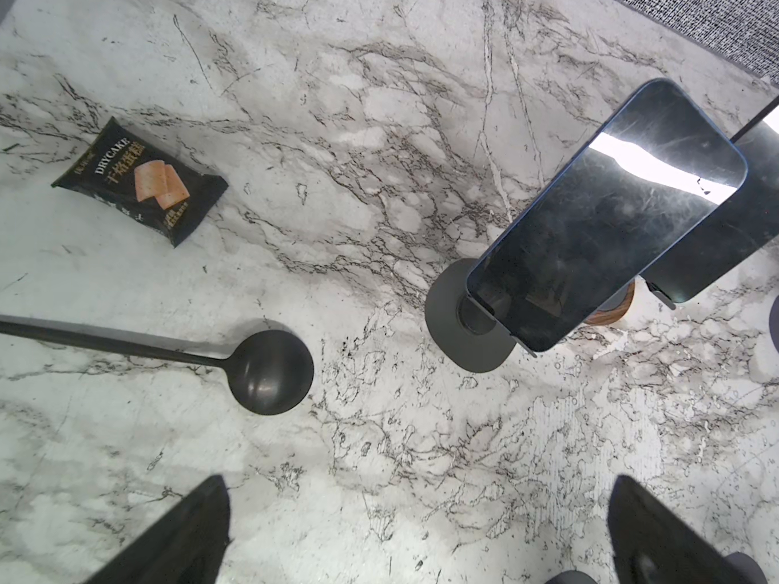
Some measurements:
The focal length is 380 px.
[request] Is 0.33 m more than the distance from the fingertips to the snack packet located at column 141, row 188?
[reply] Yes
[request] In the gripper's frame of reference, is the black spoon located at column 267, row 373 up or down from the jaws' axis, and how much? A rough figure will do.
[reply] It's 6 cm down.
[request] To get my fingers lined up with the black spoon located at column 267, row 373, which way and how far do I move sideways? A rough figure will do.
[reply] 9 cm to the left, more or less.
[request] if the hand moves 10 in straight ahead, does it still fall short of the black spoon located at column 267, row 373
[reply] No
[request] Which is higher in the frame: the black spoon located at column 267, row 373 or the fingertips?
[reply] In the frame, the black spoon located at column 267, row 373 appears higher than the fingertips.
